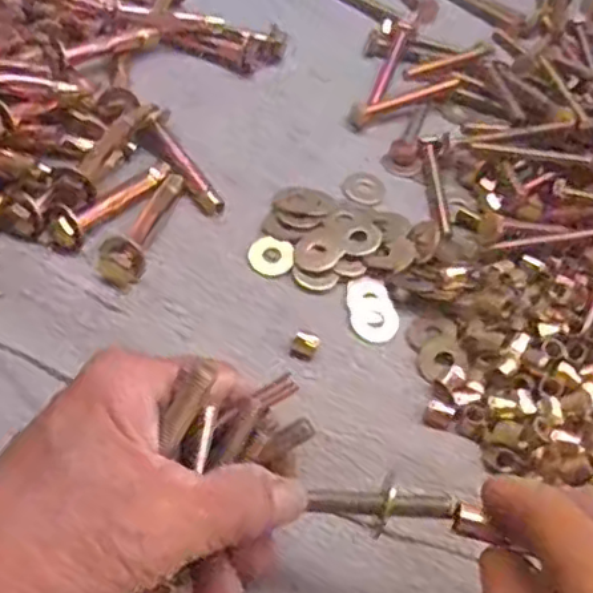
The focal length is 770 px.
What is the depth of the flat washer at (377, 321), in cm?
33.5
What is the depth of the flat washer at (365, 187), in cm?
38.3
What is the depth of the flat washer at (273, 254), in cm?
35.0
